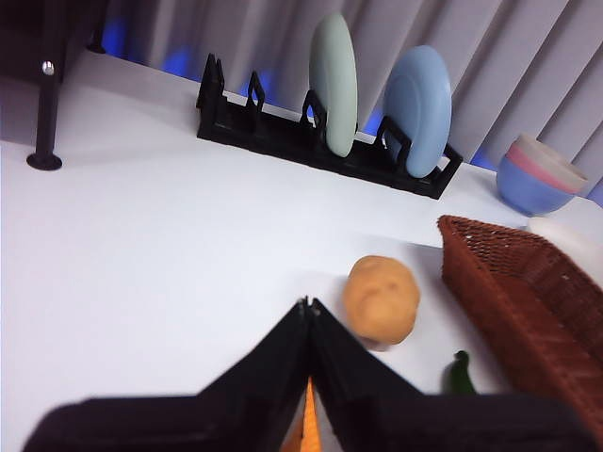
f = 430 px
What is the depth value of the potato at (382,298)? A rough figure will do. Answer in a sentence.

I'd say 33 cm.

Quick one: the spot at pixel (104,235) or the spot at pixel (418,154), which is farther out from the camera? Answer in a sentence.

It's the spot at pixel (418,154).

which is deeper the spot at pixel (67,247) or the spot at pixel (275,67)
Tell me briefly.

Probably the spot at pixel (275,67).

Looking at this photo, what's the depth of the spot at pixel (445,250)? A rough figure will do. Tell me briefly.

Close to 47 cm.

